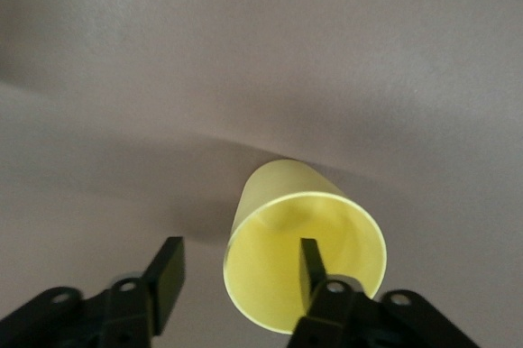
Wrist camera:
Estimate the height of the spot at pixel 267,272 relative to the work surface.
Its height is 48 mm.
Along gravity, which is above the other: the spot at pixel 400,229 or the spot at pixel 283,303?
The spot at pixel 283,303 is higher.
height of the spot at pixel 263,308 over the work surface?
It's 75 mm up.
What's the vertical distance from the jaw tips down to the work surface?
The tips are 78 mm up.
